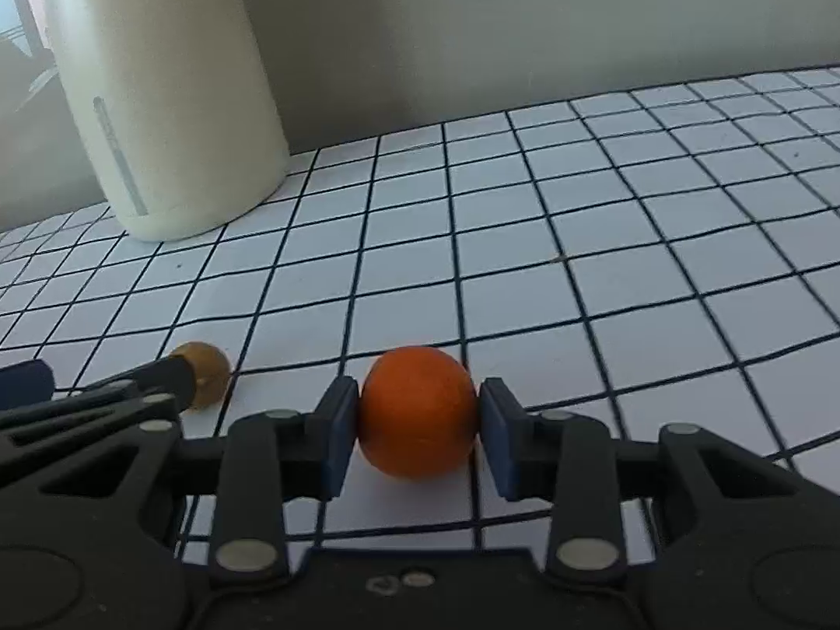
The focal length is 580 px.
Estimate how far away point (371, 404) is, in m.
0.130
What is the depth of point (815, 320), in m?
0.176
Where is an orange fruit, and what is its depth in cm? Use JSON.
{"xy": [418, 400], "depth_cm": 12.8}
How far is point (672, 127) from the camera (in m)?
0.333
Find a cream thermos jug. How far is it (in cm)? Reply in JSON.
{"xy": [150, 31], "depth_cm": 28.4}
